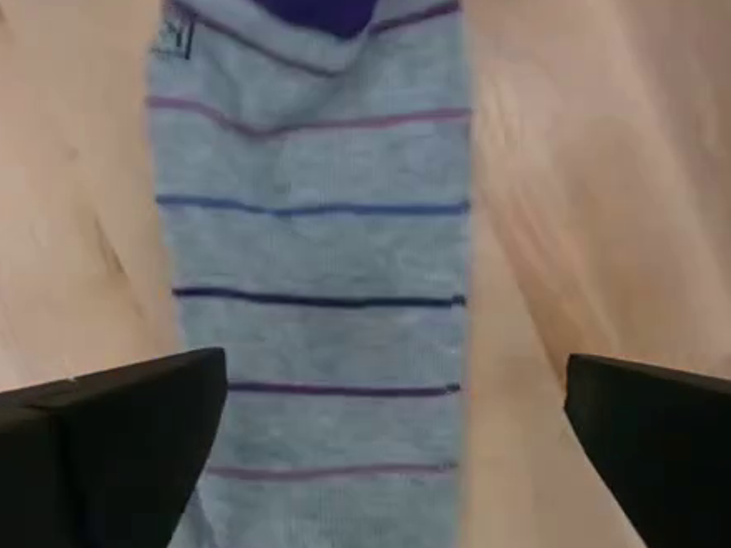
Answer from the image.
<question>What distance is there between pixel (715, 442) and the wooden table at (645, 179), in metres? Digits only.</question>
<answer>0.079</answer>
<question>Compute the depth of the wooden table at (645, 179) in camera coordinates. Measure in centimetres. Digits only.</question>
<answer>13.3</answer>
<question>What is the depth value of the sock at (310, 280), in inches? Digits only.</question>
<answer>5.2</answer>
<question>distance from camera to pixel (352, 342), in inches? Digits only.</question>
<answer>5.3</answer>
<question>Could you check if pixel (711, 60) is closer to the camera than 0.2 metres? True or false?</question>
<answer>True.</answer>
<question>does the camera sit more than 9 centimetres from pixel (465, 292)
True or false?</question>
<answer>True.</answer>
